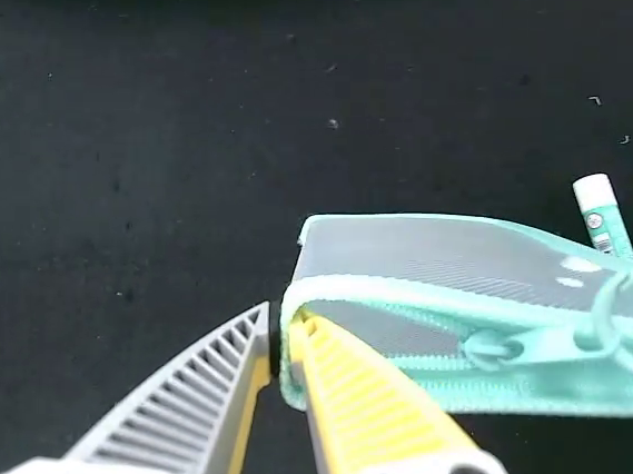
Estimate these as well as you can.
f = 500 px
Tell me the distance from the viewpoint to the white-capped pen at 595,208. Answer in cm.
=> 31.7 cm
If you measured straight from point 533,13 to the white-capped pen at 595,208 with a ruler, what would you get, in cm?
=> 14.3 cm
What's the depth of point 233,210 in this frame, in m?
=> 0.313 m
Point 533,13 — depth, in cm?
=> 35.4 cm
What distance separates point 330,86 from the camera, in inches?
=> 13.2 in
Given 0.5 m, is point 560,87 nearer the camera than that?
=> yes
